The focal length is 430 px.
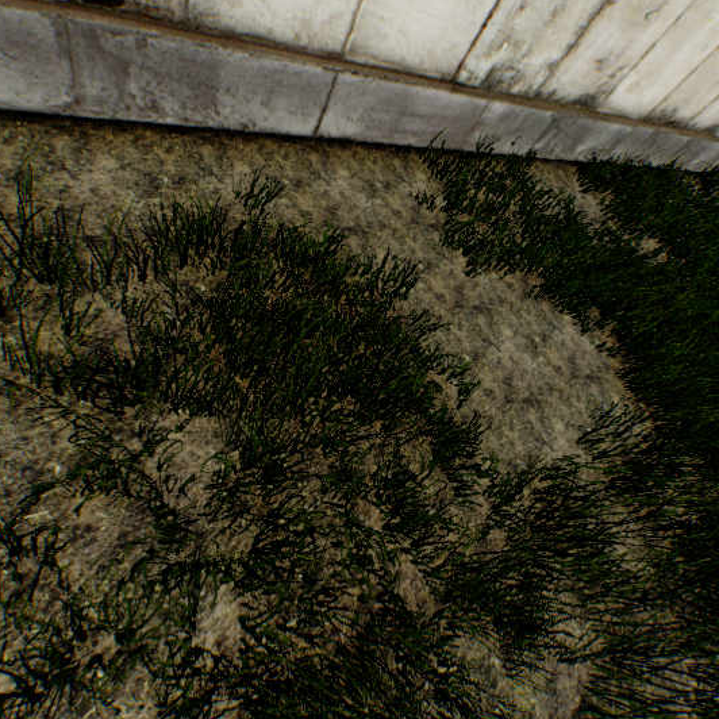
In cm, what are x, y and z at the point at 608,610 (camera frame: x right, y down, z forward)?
(175, 176, 295)

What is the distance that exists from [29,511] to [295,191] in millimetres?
3030

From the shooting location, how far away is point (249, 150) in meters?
3.89

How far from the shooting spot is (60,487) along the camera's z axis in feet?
7.41

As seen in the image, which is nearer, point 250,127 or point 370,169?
point 250,127

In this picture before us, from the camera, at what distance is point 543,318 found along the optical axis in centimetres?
452

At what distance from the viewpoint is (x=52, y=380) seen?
227 centimetres

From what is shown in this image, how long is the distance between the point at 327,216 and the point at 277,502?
2503 millimetres

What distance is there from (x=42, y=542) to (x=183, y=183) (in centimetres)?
262

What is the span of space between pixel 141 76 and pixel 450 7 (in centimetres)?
242

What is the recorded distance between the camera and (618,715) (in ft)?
8.49

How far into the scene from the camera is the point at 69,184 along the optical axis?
10.0 ft

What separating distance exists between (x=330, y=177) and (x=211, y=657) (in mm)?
3817

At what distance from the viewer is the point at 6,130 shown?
3.05 m

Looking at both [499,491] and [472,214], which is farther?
[472,214]

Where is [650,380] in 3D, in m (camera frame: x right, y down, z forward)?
(3.17, 0.23, 4.59)

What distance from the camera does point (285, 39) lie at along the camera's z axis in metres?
3.21

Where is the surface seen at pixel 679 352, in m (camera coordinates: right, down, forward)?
(3.52, -0.08, 4.64)

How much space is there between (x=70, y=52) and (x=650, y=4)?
511cm

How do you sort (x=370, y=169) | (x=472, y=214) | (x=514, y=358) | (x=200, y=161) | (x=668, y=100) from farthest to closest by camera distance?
(x=668, y=100), (x=472, y=214), (x=370, y=169), (x=514, y=358), (x=200, y=161)

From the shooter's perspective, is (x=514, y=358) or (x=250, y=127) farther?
(x=514, y=358)

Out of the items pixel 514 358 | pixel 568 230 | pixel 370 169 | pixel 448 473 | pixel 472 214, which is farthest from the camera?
pixel 568 230

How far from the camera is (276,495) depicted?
2.65 meters
